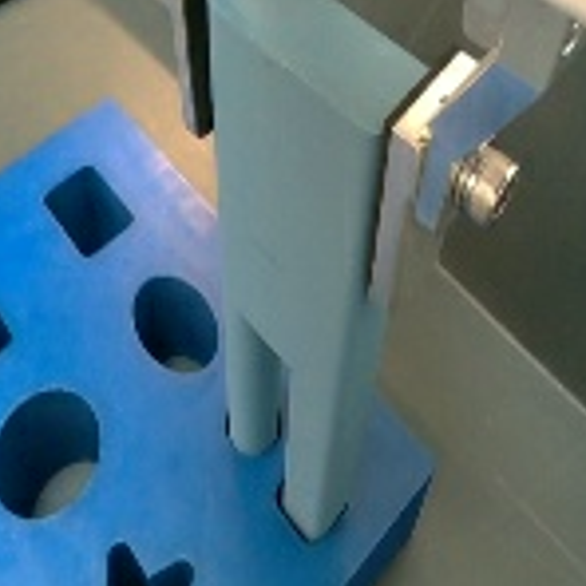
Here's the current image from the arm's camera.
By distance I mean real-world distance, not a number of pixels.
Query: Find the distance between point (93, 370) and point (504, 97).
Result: Just about 0.204 m.
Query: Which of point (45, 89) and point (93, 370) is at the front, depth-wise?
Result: Point (93, 370), it seems.
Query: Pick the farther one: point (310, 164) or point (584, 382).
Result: Point (584, 382) is deeper.
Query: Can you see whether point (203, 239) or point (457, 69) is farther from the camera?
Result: That's point (203, 239).
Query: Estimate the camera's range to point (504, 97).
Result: Approximately 0.100 m.
